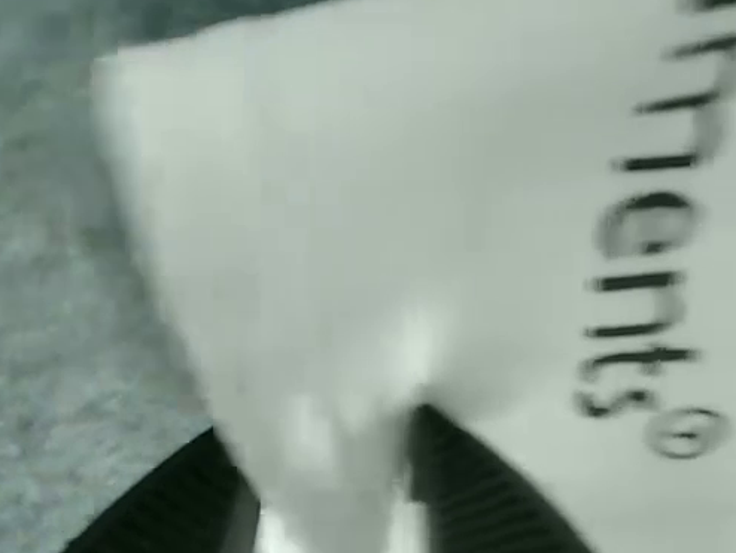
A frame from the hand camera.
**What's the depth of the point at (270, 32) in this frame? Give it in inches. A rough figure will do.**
3 inches

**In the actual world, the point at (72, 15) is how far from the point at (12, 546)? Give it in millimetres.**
97 millimetres

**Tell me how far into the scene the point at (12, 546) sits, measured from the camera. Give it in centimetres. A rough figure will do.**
12 centimetres

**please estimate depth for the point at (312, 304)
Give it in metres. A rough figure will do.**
0.10 metres

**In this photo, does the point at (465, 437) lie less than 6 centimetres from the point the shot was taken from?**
no

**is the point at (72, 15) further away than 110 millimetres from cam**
no

